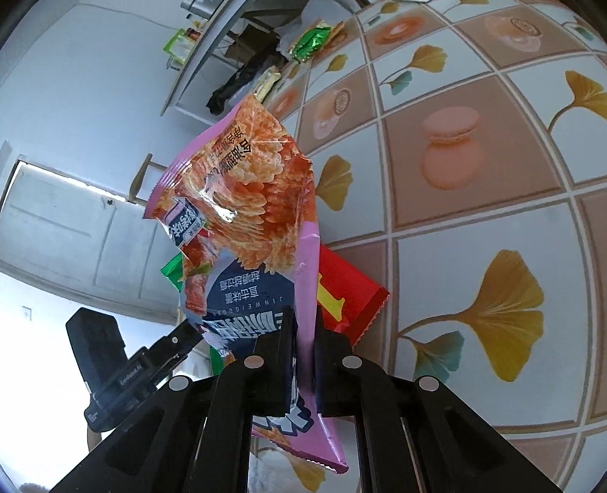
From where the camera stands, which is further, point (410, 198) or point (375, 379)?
point (410, 198)

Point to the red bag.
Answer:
(347, 296)

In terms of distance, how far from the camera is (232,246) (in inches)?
5.37

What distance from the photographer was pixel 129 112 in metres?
1.402

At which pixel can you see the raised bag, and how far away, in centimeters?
(239, 200), 12.7 centimeters

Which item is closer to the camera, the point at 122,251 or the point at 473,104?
the point at 473,104

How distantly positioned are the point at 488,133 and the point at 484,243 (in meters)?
0.059

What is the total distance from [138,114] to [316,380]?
2.227 meters

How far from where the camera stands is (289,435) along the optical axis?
0.098 m

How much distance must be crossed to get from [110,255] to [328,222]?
84.77 inches

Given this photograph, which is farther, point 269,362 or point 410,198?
point 410,198

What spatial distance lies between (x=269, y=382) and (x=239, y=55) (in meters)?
1.966

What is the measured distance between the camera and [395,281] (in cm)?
11.1

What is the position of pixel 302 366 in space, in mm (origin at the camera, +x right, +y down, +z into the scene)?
(0, 48, 91)

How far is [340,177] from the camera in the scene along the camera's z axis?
6.44 inches

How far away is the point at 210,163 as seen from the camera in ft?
0.406

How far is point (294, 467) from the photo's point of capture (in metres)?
0.111

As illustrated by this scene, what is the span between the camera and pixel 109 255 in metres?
1.575

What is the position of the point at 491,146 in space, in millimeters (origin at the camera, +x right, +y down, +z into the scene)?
(91, -50, 86)
